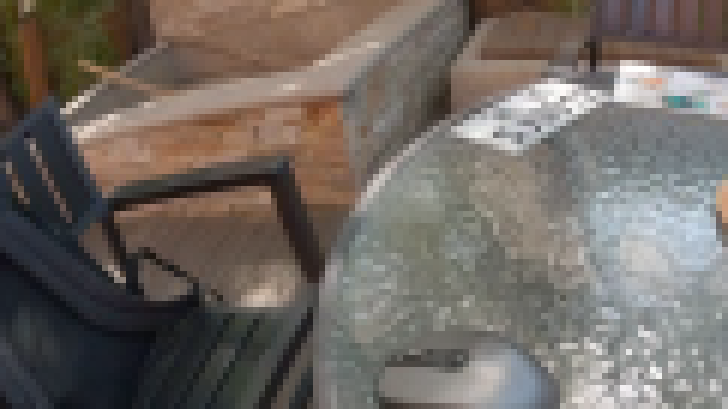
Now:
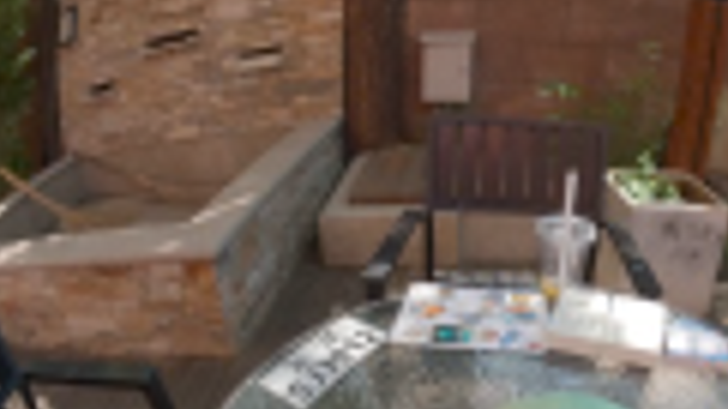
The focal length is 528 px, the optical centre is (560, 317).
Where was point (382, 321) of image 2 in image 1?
[597, 86]
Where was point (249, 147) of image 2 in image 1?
[364, 16]
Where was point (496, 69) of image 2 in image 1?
out of view
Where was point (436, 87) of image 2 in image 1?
out of view
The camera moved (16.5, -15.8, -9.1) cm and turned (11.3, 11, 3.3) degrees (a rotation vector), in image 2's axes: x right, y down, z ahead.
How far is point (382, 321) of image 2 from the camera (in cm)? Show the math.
In image 1: (597, 86)
Lens distortion: too large to triangulate
Estimated depth ~ 71.1 cm
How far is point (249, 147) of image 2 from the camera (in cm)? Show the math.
In image 1: (364, 16)
Lens distortion: too large to triangulate
Estimated depth ~ 290.3 cm
